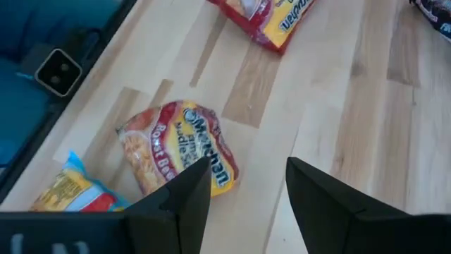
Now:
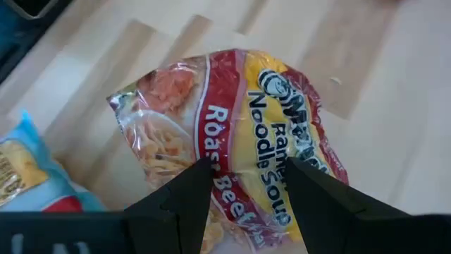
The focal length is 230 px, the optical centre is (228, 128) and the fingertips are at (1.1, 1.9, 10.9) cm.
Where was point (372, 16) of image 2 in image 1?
[267, 67]
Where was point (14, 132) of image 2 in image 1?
[67, 163]
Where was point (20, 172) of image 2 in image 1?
[78, 182]
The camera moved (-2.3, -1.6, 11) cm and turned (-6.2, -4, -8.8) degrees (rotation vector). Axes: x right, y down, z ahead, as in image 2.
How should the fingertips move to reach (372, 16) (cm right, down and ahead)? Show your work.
Match in image 1: (267, 67)
Lens distortion: small
Without the rotation = (267, 67) rotated by (6.2, 4, 8.8) degrees = (297, 47)
Disparity in x = 297 - 372 = -75 px
Pixels from centre = 297 - 228 = 69 px
Depth = (focal length * move right - pixels from centre * move ahead) / disparity = (230 * (-2.3) - 69 * 11) / (-75) = (-529 - 759) / (-75) = -1288 / (-75) = 17.2 cm
Right of the camera ≈ 11.0 cm
Down from the camera ≈ -8.5 cm
From the fingertips = (right, down, depth) - fingertips = (11.0, -8.5, 17.2) - (1.1, 1.9, 10.9) = (9.9, -10.4, 6.3) cm
Would closing now pinch that exact spot? no
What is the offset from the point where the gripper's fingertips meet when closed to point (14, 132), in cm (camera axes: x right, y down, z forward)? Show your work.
Match in image 1: (67, 163)
Lens distortion: small
Without the rotation = (67, 163) rotated by (6.2, 4, 8.8) degrees = (89, 114)
Disparity in x = 89 - 14 = 75 px
Pixels from centre = 89 - 228 = -139 px
Depth = (focal length * move right - pixels from centre * move ahead) / disparity = (230 * (-2.3) - (-139) * 11) / 75 = (-529 - (-1529)) / 75 = 1000 / 75 = 13.3 cm
Right of the camera ≈ -12.6 cm
Down from the camera ≈ 0.3 cm
From the fingertips = (right, down, depth) - fingertips = (-12.6, 0.3, 13.3) - (1.1, 1.9, 10.9) = (-13.7, -1.6, 2.4) cm
Would closing now pinch that exact spot? no
